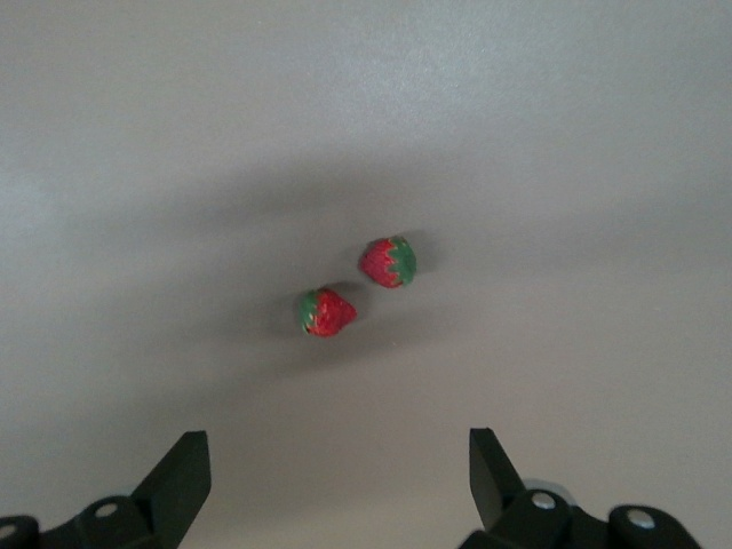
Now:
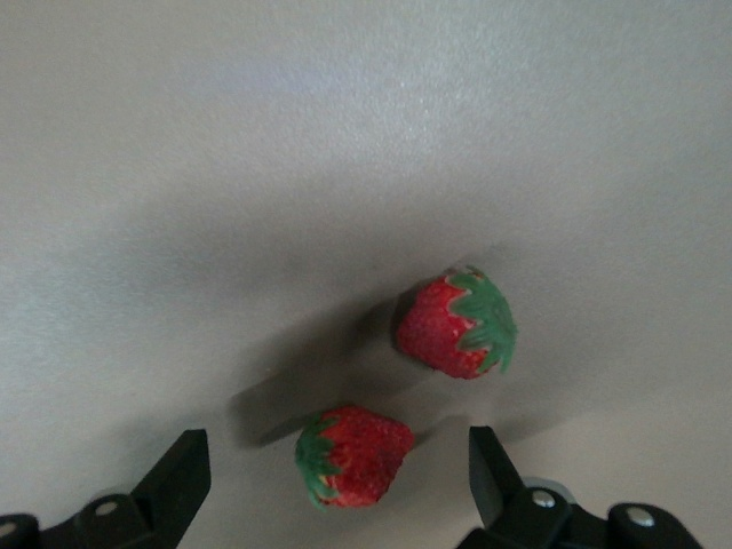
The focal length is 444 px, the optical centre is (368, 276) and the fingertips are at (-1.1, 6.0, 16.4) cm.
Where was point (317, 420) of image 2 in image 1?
[312, 292]
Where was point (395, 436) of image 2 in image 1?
[348, 309]
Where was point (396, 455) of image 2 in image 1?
[346, 316]
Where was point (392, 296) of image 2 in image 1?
[360, 243]
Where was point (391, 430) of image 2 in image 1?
[346, 306]
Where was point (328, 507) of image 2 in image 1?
[309, 332]
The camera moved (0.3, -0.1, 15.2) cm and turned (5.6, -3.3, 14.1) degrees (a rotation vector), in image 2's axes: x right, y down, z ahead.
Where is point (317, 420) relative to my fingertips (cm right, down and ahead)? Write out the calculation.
Match in image 1: (312, 292)
Lens distortion: small
Corrected for the turn = (312, 292) rotated by (-5.6, 3.3, -14.1) degrees = (348, 345)
Shift in y = 345 - 420 = -75 px
Pixels from centre = 345 - 276 = 69 px
Depth = (focal length · move down - pixels from centre · move ahead) / shift = (444 · (-0.1) - 69 · 15.2) / (-75) = (-44.4 - 1048.8) / (-75) = -1093.2 / (-75) = 14.6 cm
Right of the camera = (x - centre x) · depth / focal length = (317 - 368) · 14.6 / 444 = -1.7 cm
Down from the camera = (y - centre y) · depth / focal length = (420 - 276) · 14.6 / 444 = 4.7 cm
Offset = (right, down, depth) - fingertips = (-1.7, 4.7, 14.6) - (-1.1, 6.0, 16.4) = (-0.6, -1.3, -1.8) cm
Is that point where the fingertips would close? maybe
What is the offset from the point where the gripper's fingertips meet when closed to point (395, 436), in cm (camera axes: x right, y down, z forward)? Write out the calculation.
Match in image 1: (348, 309)
Lens distortion: small
Corrected for the turn = (348, 309) rotated by (-5.6, 3.3, -14.1) degrees = (387, 353)
Shift in y = 353 - 436 = -83 px
Pixels from centre = 353 - 276 = 77 px
Depth = (focal length · move down - pixels from centre · move ahead) / shift = (444 · (-0.1) - 77 · 15.2) / (-83) = (-44.4 - 1170.4) / (-83) = -1214.8 / (-83) = 14.6 cm
Right of the camera = (x - centre x) · depth / focal length = (395 - 368) · 14.6 / 444 = 0.9 cm
Down from the camera = (y - centre y) · depth / focal length = (436 - 276) · 14.6 / 444 = 5.3 cm
Offset = (right, down, depth) - fingertips = (0.9, 5.3, 14.6) - (-1.1, 6.0, 16.4) = (2.0, -0.7, -1.8) cm
Is that point where the fingertips would close? yes
